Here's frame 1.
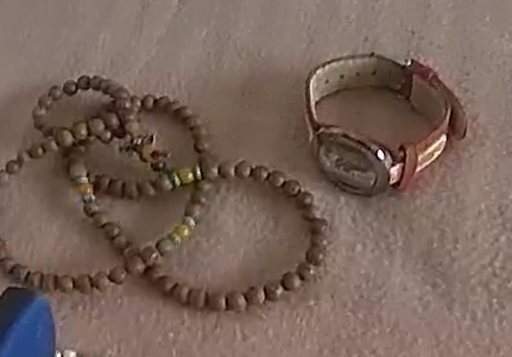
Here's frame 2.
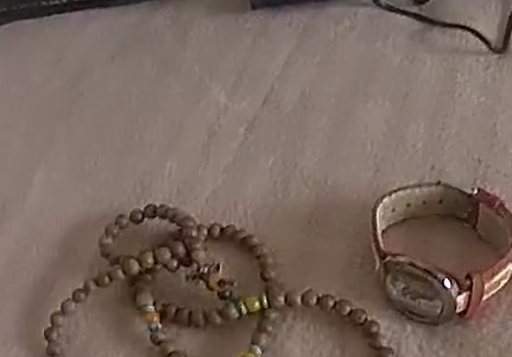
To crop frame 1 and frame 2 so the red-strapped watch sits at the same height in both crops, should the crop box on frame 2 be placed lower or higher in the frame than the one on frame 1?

Lower.

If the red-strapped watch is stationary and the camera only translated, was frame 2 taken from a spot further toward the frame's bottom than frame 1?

No.

